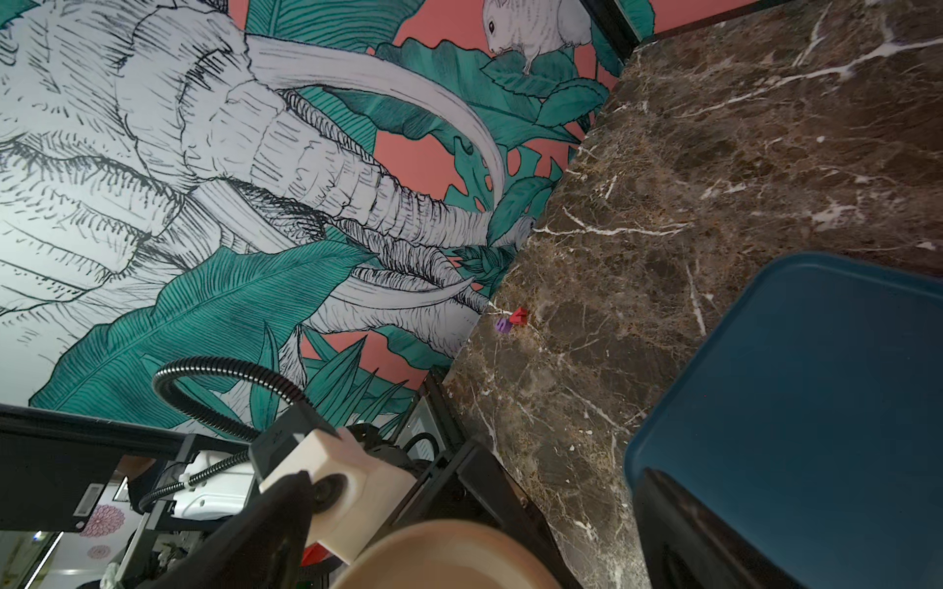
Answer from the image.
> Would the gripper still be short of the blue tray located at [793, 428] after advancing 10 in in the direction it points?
nope
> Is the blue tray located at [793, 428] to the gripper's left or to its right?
right
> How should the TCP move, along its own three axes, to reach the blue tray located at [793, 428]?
right: 10.3 in, down: 4.5 in and forward: 5.3 in
